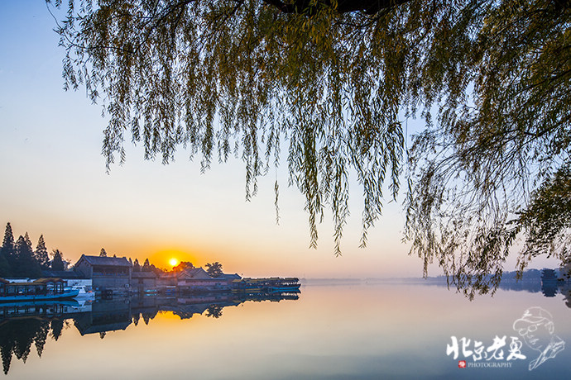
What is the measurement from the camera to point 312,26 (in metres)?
2.73

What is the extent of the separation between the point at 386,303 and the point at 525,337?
75.8 ft

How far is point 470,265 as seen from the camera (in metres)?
4.41

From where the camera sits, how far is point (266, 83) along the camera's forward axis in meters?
3.93

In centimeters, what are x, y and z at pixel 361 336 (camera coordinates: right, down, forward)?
(418, 811, 1967)

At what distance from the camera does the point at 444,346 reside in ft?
55.6

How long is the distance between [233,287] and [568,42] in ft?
205

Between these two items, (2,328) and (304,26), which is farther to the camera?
(2,328)

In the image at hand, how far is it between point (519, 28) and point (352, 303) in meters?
42.2

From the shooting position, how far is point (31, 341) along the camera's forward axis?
17.8 m

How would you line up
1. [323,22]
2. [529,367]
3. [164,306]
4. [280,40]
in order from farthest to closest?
[164,306]
[529,367]
[280,40]
[323,22]

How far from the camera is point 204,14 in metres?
4.27

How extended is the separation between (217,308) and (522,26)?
3534 cm

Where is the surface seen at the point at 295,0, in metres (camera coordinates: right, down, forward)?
(0.09, -1.64, 3.08)

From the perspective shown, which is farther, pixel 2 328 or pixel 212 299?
pixel 212 299

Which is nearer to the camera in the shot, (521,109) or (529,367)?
(521,109)

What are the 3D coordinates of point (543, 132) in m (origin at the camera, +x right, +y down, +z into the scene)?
(2.78, -0.62, 3.84)

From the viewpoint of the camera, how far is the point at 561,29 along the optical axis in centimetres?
376

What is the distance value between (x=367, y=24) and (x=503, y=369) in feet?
48.3

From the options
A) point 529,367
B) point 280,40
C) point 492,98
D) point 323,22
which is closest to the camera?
point 323,22

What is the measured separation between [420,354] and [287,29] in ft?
52.6

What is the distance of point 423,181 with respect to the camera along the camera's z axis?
4.59 m

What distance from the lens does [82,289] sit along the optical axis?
47.0 metres
